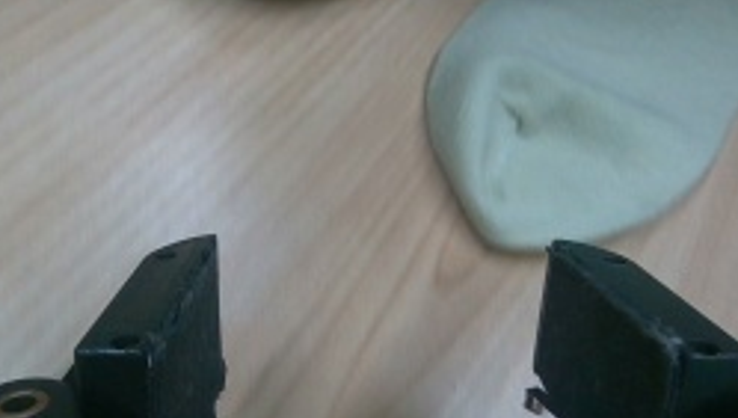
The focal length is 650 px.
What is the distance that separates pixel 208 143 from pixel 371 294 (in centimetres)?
5.2

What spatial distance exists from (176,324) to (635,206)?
0.13m

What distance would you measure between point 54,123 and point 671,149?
0.502 ft

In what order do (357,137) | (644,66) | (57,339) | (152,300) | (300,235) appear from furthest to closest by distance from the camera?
(644,66) → (357,137) → (300,235) → (57,339) → (152,300)

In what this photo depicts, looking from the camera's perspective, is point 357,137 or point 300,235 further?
point 357,137

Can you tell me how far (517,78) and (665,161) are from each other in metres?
0.04

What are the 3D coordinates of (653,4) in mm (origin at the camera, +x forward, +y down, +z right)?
(221, -66, 91)

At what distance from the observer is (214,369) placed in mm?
90

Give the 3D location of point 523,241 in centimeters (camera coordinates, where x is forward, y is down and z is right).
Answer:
(14.7, 0.8, 3.4)

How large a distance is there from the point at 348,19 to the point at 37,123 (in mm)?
88

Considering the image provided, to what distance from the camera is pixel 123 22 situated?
167 mm

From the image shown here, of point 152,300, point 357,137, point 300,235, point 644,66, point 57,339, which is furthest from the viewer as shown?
point 644,66

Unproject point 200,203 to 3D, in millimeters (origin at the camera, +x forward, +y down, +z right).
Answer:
(139, -1, -37)

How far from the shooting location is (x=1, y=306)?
116mm

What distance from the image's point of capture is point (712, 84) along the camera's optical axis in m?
0.20

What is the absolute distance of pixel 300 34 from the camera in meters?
0.18

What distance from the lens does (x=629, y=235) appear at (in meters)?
0.16

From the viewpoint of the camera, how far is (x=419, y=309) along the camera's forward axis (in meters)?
0.14

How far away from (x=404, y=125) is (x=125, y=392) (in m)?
0.11

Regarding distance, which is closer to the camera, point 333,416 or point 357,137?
point 333,416

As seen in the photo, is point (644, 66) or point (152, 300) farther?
point (644, 66)

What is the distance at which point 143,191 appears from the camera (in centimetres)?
13.8

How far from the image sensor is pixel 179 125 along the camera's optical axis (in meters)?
0.15
